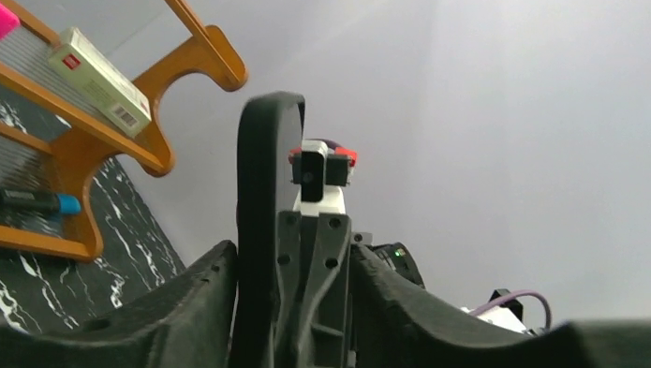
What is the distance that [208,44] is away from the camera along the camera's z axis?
42.7 cm

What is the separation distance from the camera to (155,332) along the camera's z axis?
2.63 inches

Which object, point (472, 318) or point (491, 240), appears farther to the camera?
point (491, 240)

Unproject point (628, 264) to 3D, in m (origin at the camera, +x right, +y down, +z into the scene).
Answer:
(0.543, 0.145, 0.748)

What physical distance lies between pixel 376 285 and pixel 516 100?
757mm

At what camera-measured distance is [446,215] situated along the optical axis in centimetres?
76.3

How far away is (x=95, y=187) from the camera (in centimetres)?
61.8

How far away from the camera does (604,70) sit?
0.753 m

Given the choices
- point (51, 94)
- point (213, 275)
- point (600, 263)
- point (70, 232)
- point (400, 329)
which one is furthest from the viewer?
point (600, 263)

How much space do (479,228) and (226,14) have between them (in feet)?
2.075

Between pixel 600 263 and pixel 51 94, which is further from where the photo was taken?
pixel 600 263

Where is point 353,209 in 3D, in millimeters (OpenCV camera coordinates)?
(52, 49, 773)

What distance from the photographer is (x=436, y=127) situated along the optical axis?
0.767 m

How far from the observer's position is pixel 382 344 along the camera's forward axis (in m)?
0.090

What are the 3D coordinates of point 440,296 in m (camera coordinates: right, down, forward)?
(0.214, 0.210, 0.760)

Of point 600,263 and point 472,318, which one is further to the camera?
point 600,263

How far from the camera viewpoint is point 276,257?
0.410 feet

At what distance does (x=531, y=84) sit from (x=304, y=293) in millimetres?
708

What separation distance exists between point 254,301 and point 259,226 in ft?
0.082

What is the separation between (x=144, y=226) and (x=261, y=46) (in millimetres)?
405

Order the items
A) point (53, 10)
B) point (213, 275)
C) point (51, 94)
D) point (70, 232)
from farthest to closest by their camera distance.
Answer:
point (53, 10)
point (70, 232)
point (51, 94)
point (213, 275)

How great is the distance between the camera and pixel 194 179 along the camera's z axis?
789 millimetres

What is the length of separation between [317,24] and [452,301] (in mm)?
580
